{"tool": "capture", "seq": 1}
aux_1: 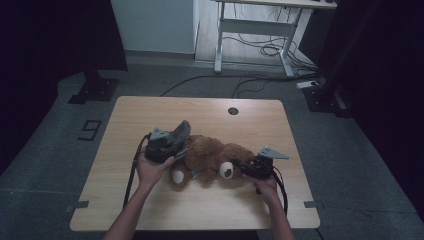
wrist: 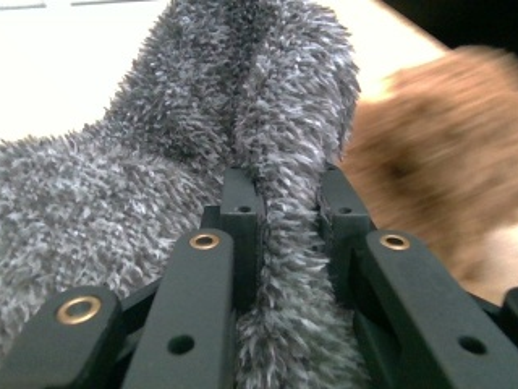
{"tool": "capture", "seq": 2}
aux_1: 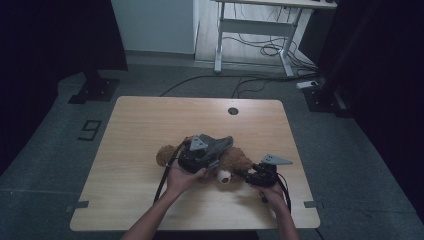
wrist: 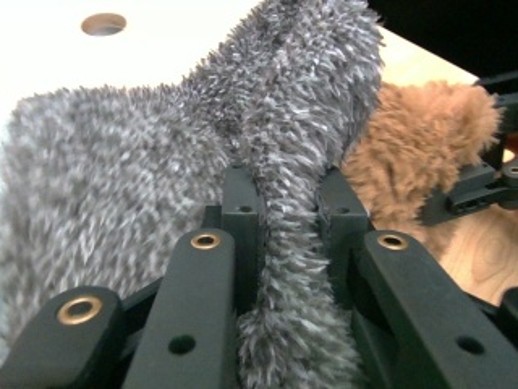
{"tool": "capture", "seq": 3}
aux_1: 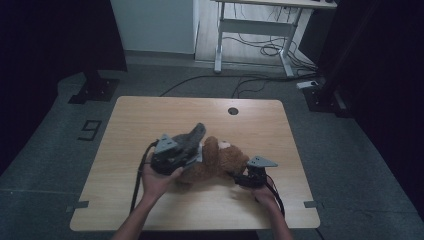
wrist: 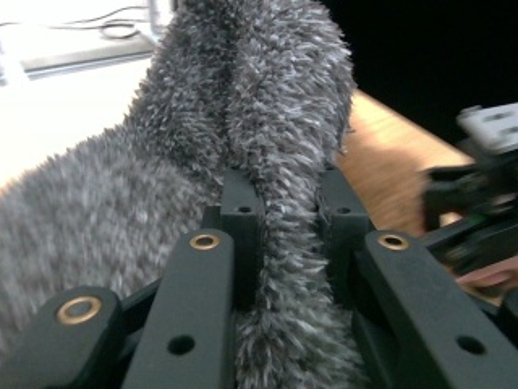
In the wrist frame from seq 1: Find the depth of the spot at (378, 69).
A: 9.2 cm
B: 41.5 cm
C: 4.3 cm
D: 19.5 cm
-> B
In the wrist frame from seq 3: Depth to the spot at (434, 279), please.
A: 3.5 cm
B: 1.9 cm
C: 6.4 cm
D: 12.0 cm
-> C
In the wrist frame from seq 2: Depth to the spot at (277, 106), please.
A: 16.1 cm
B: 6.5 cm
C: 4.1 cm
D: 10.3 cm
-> D
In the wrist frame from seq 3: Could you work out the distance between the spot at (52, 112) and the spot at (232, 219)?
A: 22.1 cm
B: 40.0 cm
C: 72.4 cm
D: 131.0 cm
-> B
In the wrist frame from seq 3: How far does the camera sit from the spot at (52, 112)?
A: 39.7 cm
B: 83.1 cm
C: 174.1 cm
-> A
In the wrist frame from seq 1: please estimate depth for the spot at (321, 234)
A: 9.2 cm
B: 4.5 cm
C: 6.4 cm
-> A
